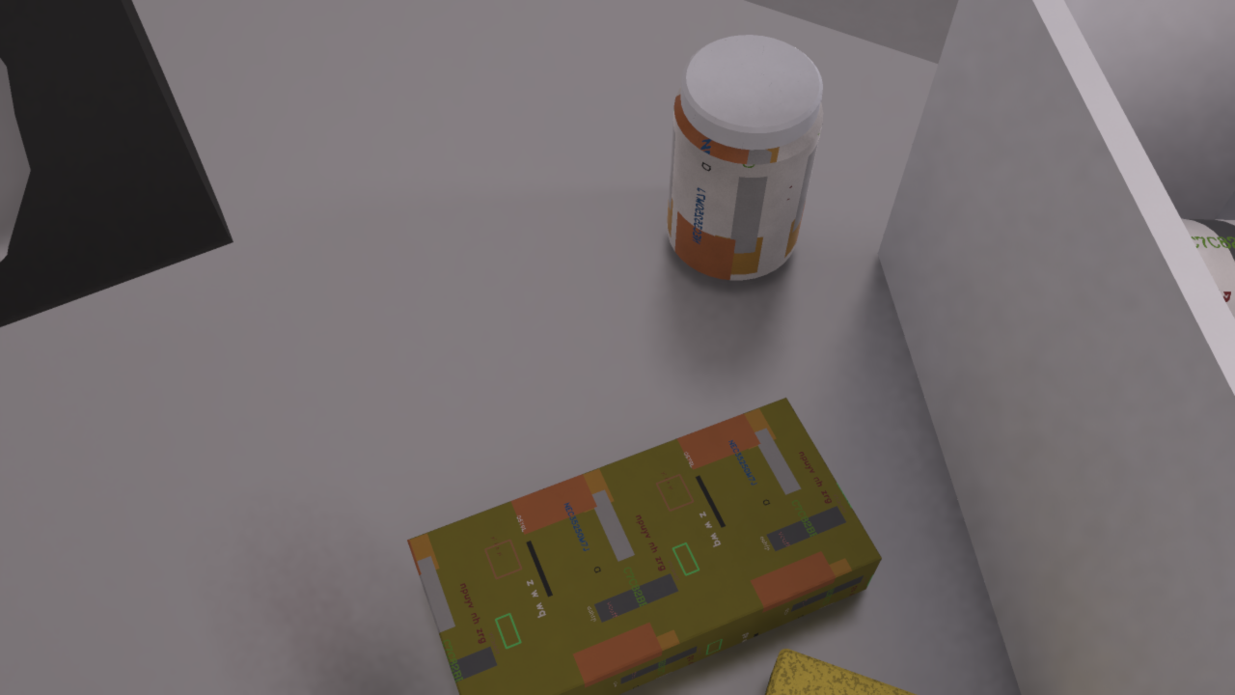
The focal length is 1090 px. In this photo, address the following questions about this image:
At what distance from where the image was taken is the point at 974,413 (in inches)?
19.79

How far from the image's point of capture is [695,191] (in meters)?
0.558

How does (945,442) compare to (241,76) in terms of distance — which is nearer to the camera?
(945,442)

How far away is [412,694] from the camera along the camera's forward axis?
0.482 m

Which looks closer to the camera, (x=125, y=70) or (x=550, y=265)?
(x=125, y=70)

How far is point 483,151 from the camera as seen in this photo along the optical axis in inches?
26.19

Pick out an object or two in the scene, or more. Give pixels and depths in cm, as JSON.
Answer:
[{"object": "box", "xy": [644, 562], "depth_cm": 47.6}]

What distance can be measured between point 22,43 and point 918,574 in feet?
1.488

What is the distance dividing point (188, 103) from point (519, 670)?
43.9cm

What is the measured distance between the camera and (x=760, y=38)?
547 mm

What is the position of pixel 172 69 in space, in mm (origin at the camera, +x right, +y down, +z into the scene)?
(-289, -181, 705)

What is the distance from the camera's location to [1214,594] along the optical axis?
33.1 cm

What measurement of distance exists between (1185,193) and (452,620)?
44.7 centimetres

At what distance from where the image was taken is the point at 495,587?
18.48 inches

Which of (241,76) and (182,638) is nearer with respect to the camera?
(182,638)

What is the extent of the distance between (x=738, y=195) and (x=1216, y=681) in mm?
303

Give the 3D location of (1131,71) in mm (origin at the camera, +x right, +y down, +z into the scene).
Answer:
(240, -129, 508)

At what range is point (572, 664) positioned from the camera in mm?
451
